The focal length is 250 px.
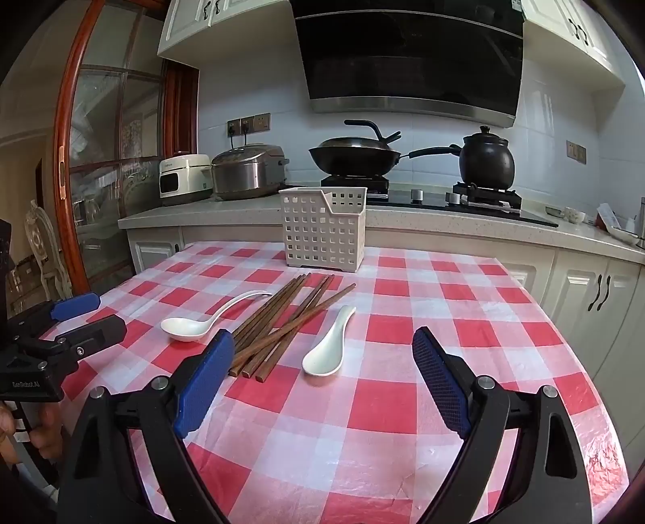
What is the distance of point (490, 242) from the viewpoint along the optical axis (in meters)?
0.496

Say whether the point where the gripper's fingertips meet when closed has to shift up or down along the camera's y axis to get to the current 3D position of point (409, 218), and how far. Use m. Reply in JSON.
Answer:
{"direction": "up", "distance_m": 0.142}

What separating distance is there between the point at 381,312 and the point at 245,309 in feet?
0.620

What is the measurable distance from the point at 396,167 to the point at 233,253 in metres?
0.822

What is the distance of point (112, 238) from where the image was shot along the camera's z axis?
0.913 m

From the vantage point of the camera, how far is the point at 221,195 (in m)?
0.862

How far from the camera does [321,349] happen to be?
0.246m

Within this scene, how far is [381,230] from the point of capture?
0.555m

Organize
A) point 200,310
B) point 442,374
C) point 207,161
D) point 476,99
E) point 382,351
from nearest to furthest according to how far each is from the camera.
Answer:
point 442,374 < point 382,351 < point 200,310 < point 476,99 < point 207,161

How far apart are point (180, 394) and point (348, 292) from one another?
1.085ft

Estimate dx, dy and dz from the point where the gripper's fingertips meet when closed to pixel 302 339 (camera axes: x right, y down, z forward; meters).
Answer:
(-0.026, 0.048, 0.147)

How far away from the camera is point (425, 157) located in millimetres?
975

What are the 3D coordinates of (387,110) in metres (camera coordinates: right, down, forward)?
(0.274, -0.678, 0.900)

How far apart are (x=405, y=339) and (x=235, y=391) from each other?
193 mm

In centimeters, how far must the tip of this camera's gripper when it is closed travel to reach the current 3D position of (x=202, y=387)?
7.1

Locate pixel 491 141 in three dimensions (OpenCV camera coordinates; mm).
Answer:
(540, -403, 593)

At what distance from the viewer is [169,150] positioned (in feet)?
3.603

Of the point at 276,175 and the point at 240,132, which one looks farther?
the point at 240,132

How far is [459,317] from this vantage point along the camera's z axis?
0.299 m

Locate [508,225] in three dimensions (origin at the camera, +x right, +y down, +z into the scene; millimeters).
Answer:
(427, -96, 455)

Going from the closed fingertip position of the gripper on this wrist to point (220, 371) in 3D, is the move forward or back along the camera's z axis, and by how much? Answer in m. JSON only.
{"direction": "back", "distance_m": 0.036}

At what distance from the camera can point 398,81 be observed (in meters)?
0.750

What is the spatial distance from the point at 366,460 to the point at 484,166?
0.827 metres

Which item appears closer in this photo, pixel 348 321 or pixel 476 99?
pixel 348 321

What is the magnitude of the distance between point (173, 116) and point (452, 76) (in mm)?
1441

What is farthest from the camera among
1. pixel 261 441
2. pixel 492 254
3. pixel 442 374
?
pixel 492 254

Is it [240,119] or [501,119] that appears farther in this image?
[240,119]
